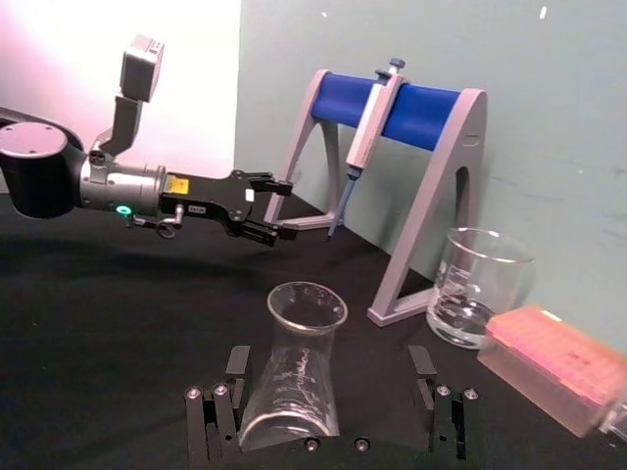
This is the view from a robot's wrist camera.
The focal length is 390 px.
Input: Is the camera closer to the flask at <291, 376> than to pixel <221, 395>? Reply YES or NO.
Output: NO
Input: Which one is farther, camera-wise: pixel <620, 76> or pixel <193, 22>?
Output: pixel <193, 22>
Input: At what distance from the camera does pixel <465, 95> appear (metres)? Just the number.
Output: 0.398
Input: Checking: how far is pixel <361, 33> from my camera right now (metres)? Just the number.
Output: 0.652
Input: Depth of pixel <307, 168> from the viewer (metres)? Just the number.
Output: 0.841
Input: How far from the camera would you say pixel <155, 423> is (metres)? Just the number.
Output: 0.294
